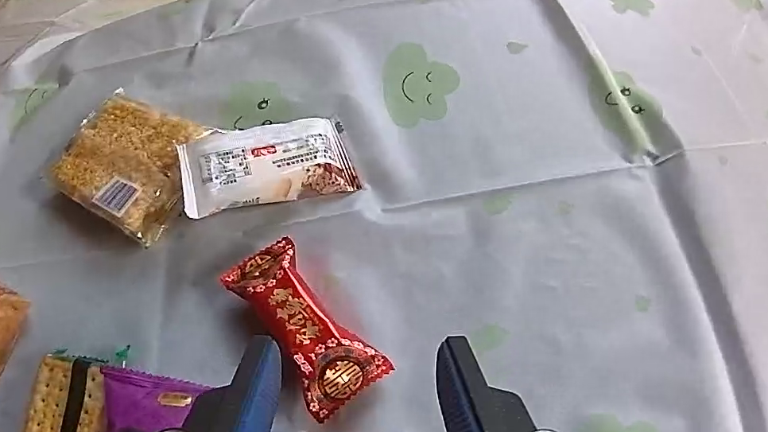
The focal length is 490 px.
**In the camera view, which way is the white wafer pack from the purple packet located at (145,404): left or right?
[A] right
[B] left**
[A]

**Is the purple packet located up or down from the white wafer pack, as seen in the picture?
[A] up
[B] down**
[B]

